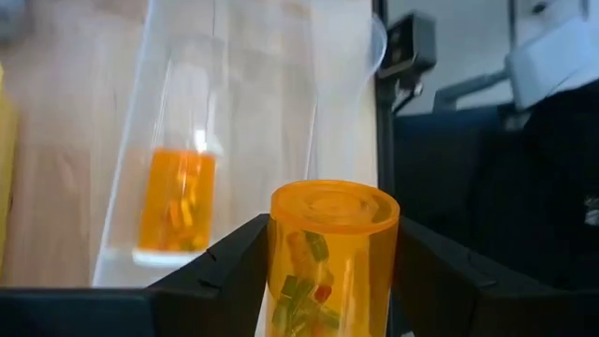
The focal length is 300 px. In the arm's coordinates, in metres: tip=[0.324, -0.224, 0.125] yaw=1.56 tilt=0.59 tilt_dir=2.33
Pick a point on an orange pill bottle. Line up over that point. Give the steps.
Orange pill bottle: pixel (329, 253)
Going straight down, the gripper lands at: (239, 204)
Gap right in the image ≈ -0.018 m, ignoring height (the point only appears right of the landing spot because of the viewpoint)
Gap up in the image ≈ -0.003 m
Image right, in the arm's axes = (cos(yaw), sin(yaw)) = (cos(1.56), sin(1.56)) = (0.011, 1.000)
Image up, in the arm's axes = (-sin(yaw), cos(yaw)) = (-1.000, 0.011)
Move = gap right · image right + gap up · image up = -0.018 · (0.011, 1.000) + (-0.003) · (-1.000, 0.011) = (0.003, -0.018) m
New position = tip + move = (0.324, -0.224) + (0.003, -0.018) = (0.327, -0.242) m
Distance to move = √(0.003² + (-0.018)²) = 0.018 m
Lined up before moving (within 0.02 m)? 0.018 < 0.02, so yes
